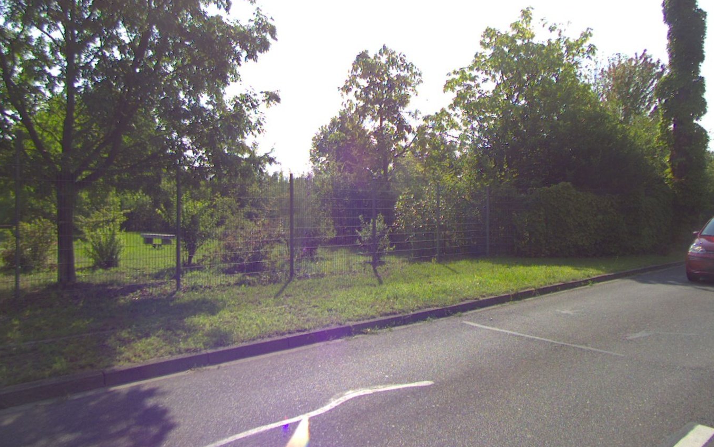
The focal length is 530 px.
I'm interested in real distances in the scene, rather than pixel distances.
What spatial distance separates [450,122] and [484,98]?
486 centimetres

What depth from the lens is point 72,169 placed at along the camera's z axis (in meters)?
9.05

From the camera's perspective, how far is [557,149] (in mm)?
18446

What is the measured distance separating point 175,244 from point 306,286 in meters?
3.21

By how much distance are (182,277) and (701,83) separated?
60.4ft

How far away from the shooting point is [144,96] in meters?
7.48

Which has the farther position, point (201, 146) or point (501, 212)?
point (501, 212)

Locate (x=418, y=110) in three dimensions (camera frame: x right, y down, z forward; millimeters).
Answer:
(3401, -6158, 30046)

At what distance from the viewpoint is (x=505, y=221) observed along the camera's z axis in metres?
16.5

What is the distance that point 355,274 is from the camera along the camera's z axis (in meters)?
11.2

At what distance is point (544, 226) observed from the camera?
1633 cm

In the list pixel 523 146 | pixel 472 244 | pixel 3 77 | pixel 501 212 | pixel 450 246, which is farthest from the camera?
pixel 523 146

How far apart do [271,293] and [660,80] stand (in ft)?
58.0

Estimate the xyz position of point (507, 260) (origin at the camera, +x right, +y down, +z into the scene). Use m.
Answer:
(3.94, 0.93, 14.37)

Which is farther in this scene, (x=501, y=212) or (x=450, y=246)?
(x=450, y=246)

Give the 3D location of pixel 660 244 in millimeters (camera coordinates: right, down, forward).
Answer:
(9875, 661, 18366)

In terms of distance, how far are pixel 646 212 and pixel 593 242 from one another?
2.12 meters

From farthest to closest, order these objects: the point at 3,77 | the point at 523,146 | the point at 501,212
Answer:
the point at 523,146 > the point at 501,212 > the point at 3,77

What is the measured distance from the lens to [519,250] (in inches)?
648

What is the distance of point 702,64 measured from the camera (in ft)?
62.7

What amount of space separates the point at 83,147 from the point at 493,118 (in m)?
17.6

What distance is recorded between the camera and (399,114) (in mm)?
28363

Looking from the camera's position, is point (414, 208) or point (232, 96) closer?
point (232, 96)
